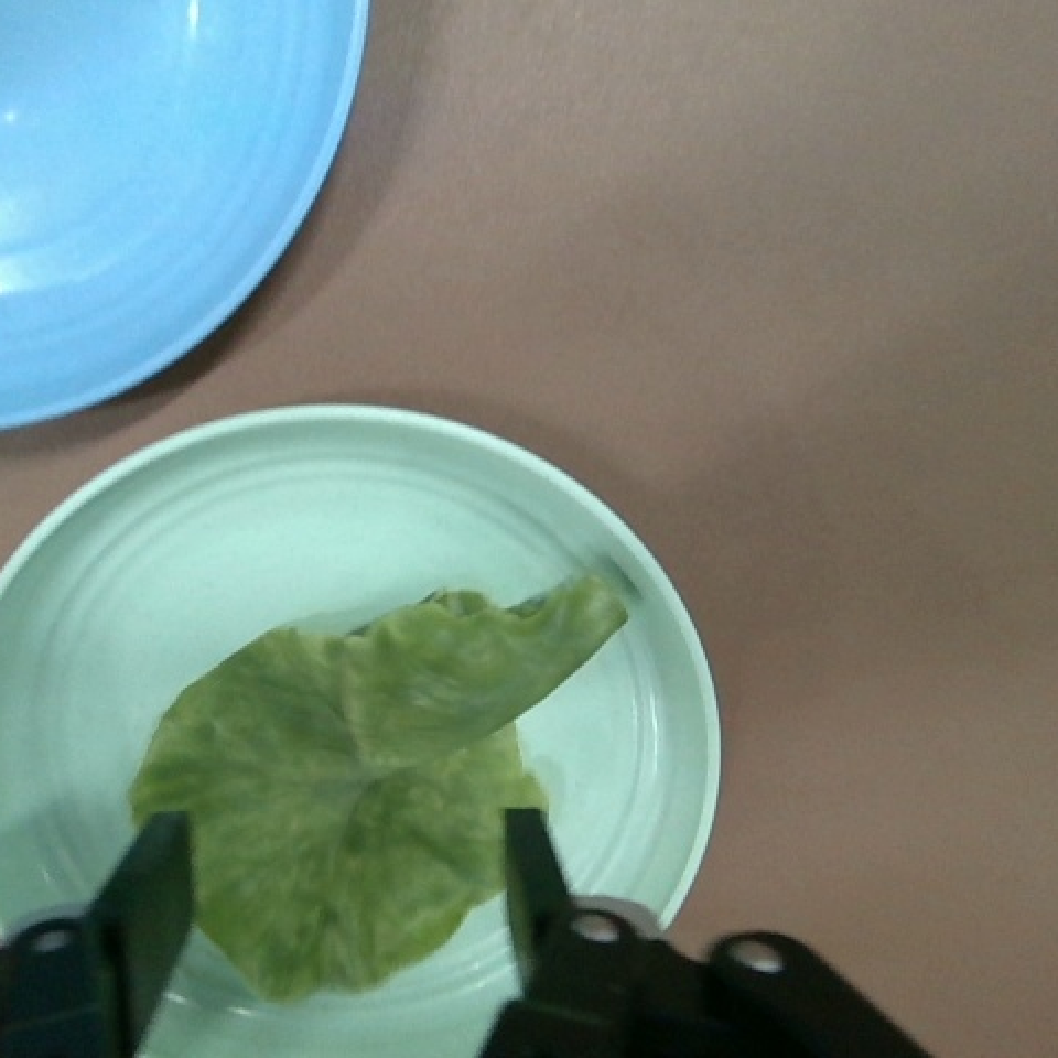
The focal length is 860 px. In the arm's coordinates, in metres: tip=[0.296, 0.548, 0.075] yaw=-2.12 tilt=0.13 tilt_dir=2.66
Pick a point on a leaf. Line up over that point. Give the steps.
Leaf: pixel (342, 770)
Spot straight below the gripper: (356, 731)
Gap right in the image ≈ -0.004 m
Gap up in the image ≈ -0.013 m
Image right, in the arm's axes = (cos(yaw), sin(yaw)) = (cos(-2.12), sin(-2.12)) = (-0.522, -0.853)
Image up, in the arm's axes = (-sin(yaw), cos(yaw)) = (0.853, -0.522)
Move = gap right · image right + gap up · image up = -0.004 · (-0.522, -0.853) + (-0.013) · (0.853, -0.522) = (-0.009, 0.010) m
Target = tip + move = (0.296, 0.548) + (-0.009, 0.010) = (0.287, 0.558) m
Distance to move = √((-0.009)² + 0.010²) = 0.013 m
Already lined up (within 0.02 m)? 0.013 < 0.02, so yes
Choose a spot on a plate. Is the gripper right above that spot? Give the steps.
Plate: pixel (318, 516)
Spot straight below the gripper: (356, 731)
Gap right in the image ≈ -0.009 m
Gap up in the image ≈ 0.049 m
Image right, in the arm's axes = (cos(yaw), sin(yaw)) = (cos(-2.12), sin(-2.12)) = (-0.522, -0.853)
Image up, in the arm's axes = (-sin(yaw), cos(yaw)) = (0.853, -0.522)
Move = gap right · image right + gap up · image up = -0.009 · (-0.522, -0.853) + 0.049 · (0.853, -0.522) = (0.046, -0.018) m
Target = tip + move = (0.296, 0.548) + (0.046, -0.018) = (0.342, 0.530) m
Distance to move = √(0.046² + (-0.018)²) = 0.049 m
Lined up (within 0.02 m)? 0.049 ≥ 0.02, so no
